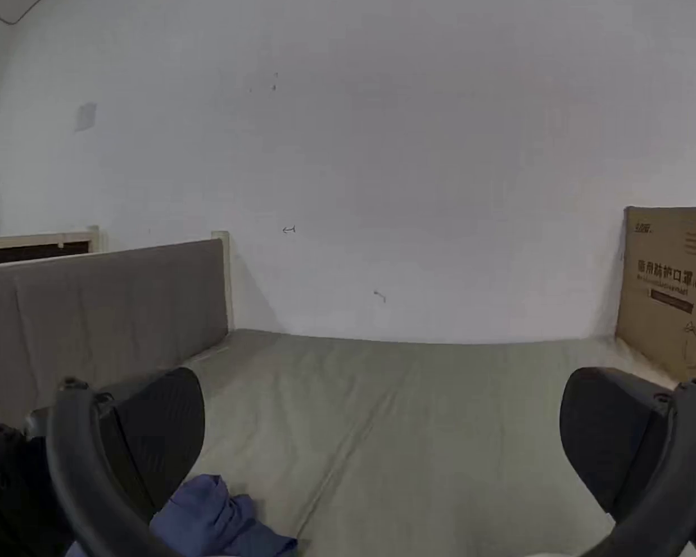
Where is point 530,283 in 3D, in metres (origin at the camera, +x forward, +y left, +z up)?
(0.985, -0.623, -0.036)

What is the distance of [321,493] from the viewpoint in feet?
1.516

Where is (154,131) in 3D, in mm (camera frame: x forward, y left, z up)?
(1183, 900, 617)

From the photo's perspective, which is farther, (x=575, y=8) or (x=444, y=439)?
(x=575, y=8)

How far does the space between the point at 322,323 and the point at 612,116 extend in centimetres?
133.5

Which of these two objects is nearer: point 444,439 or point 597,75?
point 444,439

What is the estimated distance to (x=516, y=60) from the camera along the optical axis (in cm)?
82.7

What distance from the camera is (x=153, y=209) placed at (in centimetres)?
125.1

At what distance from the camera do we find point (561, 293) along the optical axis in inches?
38.06

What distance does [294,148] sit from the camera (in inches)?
41.87

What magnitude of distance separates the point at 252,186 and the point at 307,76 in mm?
457

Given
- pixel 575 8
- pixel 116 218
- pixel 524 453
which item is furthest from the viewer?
pixel 116 218

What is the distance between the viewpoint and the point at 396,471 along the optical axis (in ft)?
1.667

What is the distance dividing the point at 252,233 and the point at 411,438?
88.5cm

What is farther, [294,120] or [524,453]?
[294,120]

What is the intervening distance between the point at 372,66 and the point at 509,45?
0.516 m

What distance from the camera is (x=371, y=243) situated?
3.523ft

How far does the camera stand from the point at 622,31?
0.665 meters

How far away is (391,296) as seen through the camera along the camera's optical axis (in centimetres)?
109.6

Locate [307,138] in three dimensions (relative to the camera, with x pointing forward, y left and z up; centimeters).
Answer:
(104.6, 15.0, 48.8)

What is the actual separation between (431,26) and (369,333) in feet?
3.754

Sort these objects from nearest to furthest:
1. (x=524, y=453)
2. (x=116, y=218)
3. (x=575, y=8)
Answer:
(x=524, y=453)
(x=575, y=8)
(x=116, y=218)

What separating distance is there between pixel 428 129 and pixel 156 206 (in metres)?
1.179
